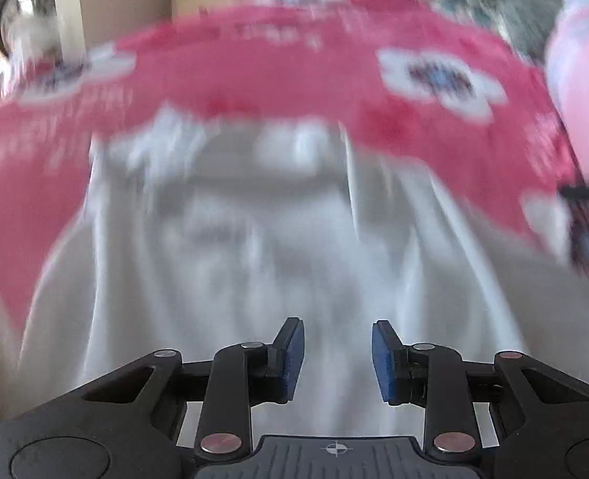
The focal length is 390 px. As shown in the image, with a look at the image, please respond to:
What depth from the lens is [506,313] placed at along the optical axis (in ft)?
0.923

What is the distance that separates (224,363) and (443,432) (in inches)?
2.09

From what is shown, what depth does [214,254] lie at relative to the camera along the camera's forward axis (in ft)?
1.038

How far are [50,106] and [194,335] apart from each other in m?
0.407

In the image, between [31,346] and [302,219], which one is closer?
[31,346]

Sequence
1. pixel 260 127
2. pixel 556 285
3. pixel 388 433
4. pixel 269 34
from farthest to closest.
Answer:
pixel 269 34, pixel 260 127, pixel 556 285, pixel 388 433

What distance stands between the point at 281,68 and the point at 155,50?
0.217m

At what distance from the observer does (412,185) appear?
0.366 m

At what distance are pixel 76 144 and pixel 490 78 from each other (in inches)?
26.83

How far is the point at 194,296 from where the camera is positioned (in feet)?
0.949

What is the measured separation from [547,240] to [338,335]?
263mm

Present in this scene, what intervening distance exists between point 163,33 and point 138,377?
27.31 inches

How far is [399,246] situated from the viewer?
32.7 cm

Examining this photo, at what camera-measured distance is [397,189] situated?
366 millimetres

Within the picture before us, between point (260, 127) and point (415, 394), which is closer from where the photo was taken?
point (415, 394)

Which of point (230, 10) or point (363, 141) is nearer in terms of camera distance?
point (363, 141)

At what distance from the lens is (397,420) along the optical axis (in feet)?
0.769

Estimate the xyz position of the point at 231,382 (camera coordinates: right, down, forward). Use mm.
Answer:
(-14, 31, 82)

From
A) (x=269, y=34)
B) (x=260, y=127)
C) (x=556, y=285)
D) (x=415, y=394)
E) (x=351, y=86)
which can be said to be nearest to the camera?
(x=415, y=394)

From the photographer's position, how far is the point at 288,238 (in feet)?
1.087

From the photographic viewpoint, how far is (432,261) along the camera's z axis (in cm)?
32.2

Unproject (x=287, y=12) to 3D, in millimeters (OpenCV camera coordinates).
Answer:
(-26, -468, 723)

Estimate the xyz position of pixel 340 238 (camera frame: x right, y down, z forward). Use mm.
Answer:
(38, -1, 329)
